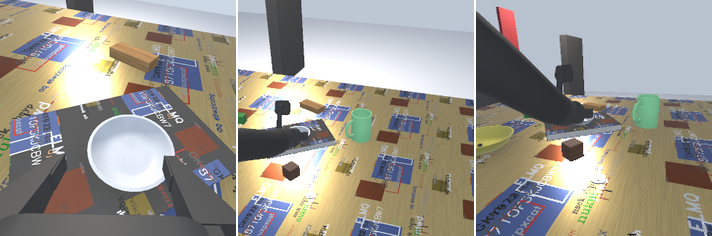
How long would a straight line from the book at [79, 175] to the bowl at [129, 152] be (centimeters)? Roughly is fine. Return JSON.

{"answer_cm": 5}

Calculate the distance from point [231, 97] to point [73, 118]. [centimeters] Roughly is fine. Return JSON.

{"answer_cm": 27}

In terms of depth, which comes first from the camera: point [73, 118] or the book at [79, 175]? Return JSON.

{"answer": "book at [79, 175]"}

